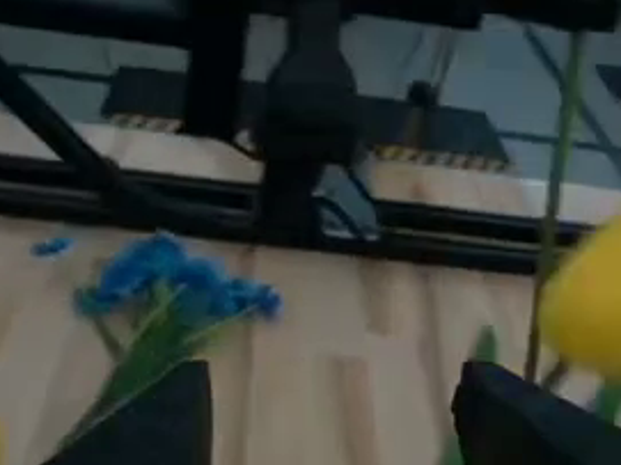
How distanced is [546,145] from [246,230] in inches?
91.68

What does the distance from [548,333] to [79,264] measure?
1.598 ft

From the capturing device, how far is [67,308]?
561 mm

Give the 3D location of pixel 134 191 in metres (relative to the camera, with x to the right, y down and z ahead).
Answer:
(-0.155, -0.036, 0.645)

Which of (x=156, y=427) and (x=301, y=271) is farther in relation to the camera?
(x=301, y=271)

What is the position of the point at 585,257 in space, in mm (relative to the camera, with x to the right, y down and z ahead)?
(67, 6, 185)

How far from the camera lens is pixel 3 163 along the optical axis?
67.5cm

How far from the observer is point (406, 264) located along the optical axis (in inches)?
26.73

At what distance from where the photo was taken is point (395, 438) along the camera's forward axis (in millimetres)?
512

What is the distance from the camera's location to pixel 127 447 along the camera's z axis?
73 mm

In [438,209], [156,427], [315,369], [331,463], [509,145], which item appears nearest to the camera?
[156,427]

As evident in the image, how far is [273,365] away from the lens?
0.550m

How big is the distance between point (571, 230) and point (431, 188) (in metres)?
0.141

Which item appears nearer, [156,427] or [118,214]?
[156,427]

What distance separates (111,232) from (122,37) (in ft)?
1.267

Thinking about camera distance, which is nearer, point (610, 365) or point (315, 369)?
point (610, 365)

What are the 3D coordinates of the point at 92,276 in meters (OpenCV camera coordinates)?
(-0.178, 0.036, 0.598)

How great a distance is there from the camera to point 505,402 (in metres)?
0.090

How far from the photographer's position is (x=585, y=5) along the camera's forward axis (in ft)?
0.729

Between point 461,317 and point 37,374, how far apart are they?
0.342m

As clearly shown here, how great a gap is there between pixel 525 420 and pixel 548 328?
0.359 ft

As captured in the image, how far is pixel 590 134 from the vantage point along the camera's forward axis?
288.4 centimetres

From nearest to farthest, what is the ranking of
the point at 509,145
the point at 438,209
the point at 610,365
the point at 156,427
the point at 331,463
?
the point at 156,427, the point at 610,365, the point at 331,463, the point at 438,209, the point at 509,145
